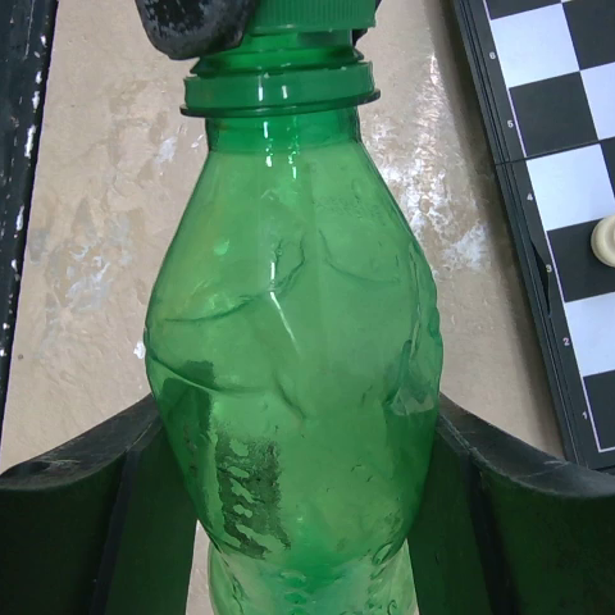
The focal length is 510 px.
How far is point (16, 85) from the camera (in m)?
0.276
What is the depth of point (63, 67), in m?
0.278
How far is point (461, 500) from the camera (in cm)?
8.0
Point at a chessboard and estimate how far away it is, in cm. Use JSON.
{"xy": [591, 86], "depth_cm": 24.0}
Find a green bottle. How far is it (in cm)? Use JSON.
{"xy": [294, 340], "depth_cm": 7.9}
